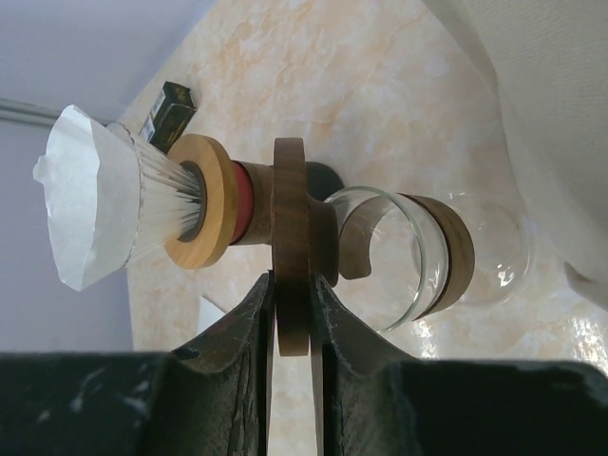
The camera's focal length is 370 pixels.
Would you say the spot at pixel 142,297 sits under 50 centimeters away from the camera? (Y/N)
N
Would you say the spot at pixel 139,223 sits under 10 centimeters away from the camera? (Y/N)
N
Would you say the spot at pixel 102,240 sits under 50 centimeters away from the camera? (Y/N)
Y
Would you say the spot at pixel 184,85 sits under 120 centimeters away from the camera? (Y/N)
Y
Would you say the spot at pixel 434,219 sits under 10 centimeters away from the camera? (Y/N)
N
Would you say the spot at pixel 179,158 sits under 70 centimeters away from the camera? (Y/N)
Y
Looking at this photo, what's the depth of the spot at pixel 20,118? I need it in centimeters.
70.6 centimeters
